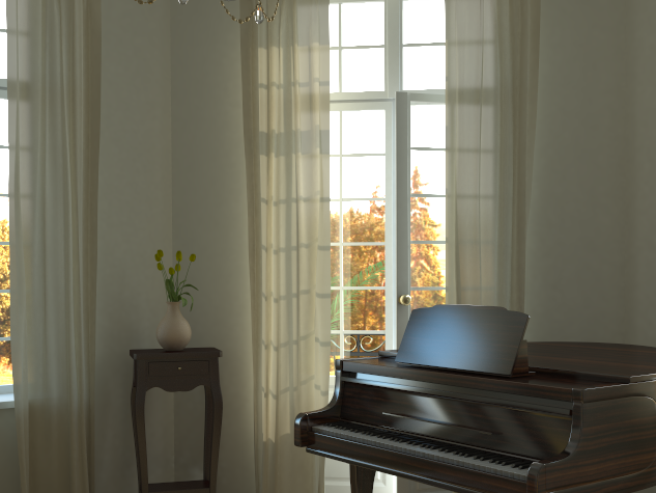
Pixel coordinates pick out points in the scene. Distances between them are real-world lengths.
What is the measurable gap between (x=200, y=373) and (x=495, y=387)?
227 cm

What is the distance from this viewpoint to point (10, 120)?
16.9 ft

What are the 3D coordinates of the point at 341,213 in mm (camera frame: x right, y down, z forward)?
(88, -216, 6058)

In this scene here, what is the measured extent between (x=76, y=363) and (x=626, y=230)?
10.9 feet

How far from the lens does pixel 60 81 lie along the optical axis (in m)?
5.31

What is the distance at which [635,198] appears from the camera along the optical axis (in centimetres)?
544

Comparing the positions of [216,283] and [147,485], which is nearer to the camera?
[147,485]

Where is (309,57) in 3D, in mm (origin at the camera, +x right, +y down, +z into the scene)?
(-113, -1136, 5623)

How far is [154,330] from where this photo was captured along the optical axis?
5.81 meters

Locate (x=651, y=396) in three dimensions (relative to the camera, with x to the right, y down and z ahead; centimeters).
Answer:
(127, 59, 357)

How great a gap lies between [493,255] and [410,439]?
5.88 ft

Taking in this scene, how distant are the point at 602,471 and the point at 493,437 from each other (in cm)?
46

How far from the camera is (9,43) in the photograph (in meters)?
5.15

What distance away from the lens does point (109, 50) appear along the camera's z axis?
5.69 meters

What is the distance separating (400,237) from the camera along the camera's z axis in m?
5.67

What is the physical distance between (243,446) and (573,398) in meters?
2.93

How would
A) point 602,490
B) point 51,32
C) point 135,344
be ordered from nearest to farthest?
point 602,490, point 51,32, point 135,344

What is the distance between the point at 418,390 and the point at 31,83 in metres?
2.84

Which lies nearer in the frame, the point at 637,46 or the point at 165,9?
the point at 637,46

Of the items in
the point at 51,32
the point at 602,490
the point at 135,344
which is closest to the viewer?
the point at 602,490

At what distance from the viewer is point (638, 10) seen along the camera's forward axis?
5.45 metres

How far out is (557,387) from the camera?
343 cm

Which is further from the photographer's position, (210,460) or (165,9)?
(165,9)
